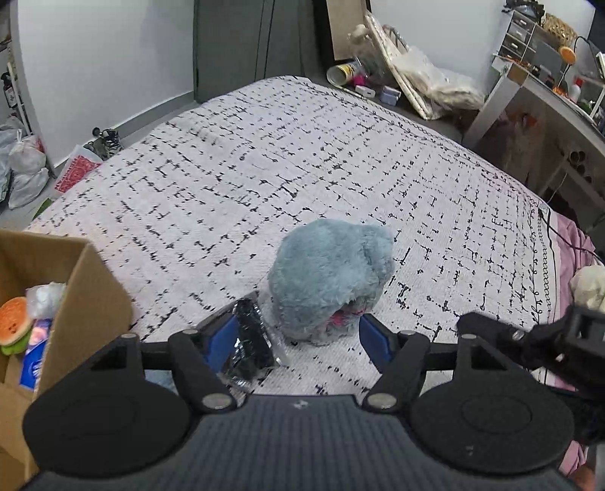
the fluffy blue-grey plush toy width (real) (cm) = 8.0
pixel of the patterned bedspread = (265,170)
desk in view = True
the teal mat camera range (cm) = Teal mat not visible
